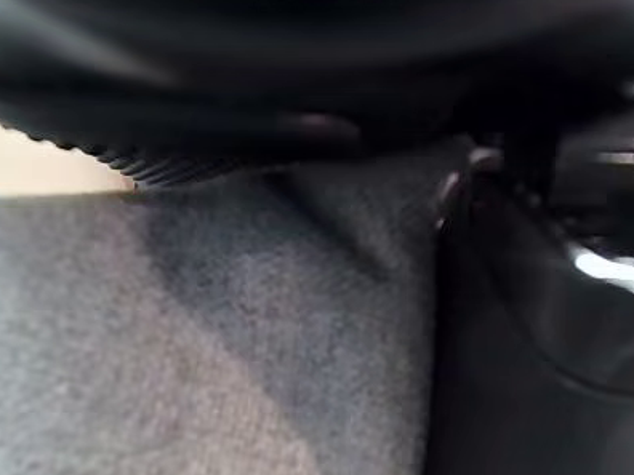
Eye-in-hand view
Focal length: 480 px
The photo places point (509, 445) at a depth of 5.7 cm.
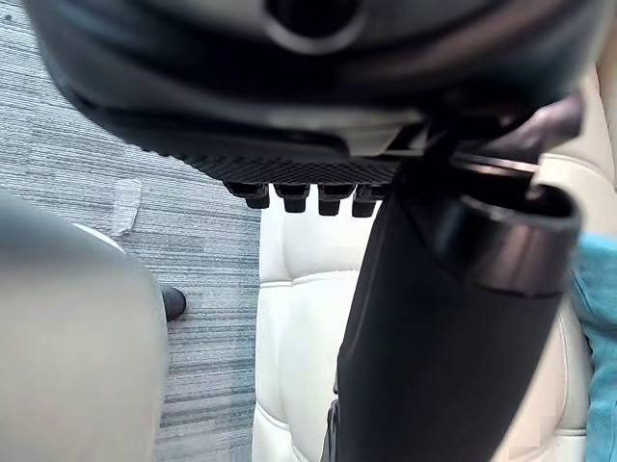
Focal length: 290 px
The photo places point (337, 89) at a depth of 4.0 cm.
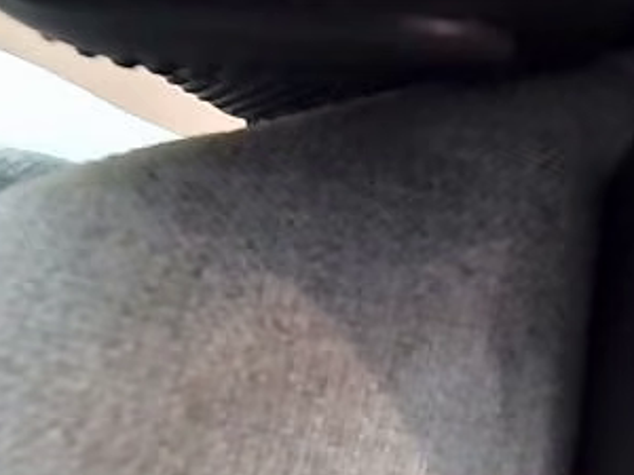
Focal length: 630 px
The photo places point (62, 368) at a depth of 6.7 cm.
